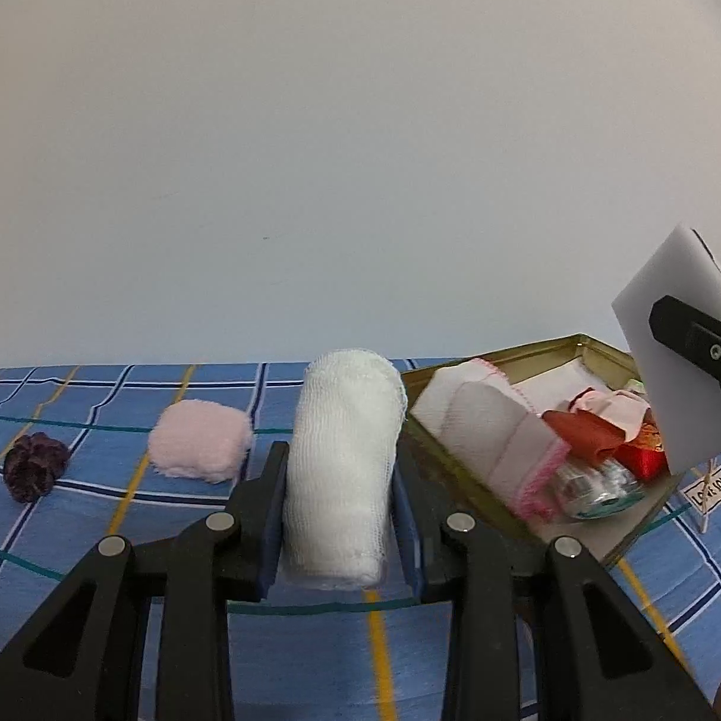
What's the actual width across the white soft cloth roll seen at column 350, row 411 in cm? 3.2cm.
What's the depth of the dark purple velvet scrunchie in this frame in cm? 20.4cm.
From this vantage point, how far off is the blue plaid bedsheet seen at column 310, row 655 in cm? 13.0cm.
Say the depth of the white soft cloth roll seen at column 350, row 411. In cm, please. 11.7cm.
